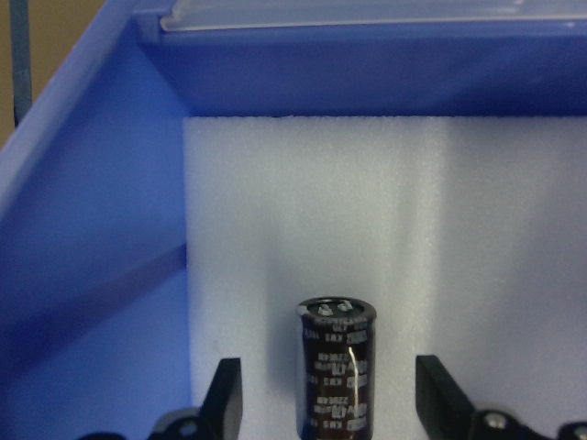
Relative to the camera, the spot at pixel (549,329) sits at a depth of 17.6cm.
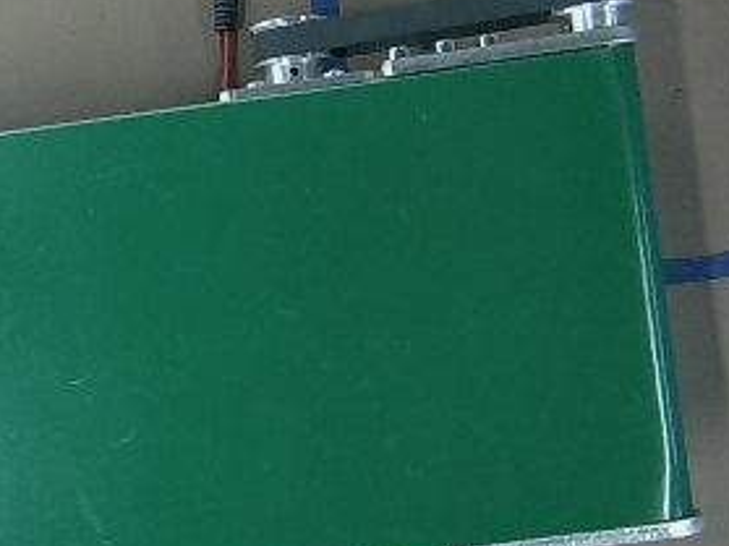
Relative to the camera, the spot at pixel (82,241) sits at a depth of 37.0cm.
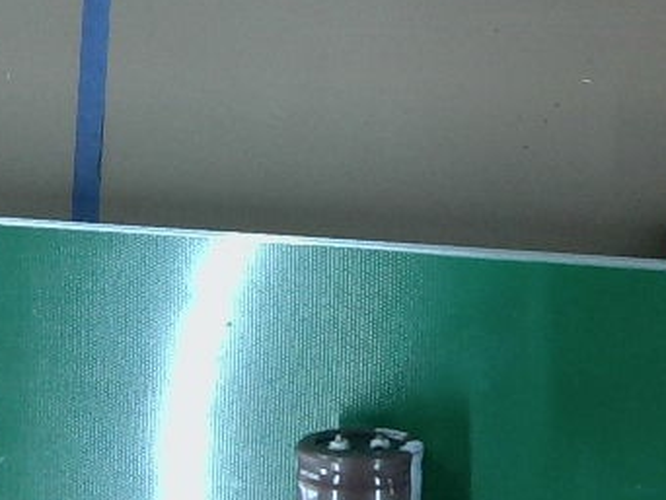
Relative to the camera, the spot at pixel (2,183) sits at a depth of 33.0cm.
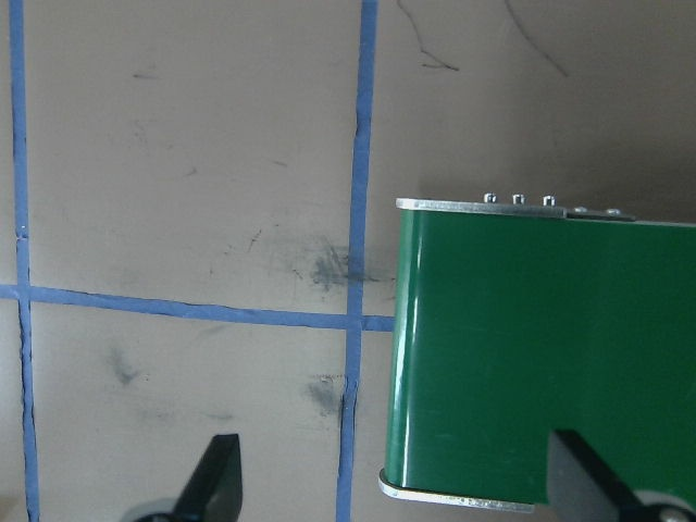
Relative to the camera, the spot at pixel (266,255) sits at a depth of 33.9cm.
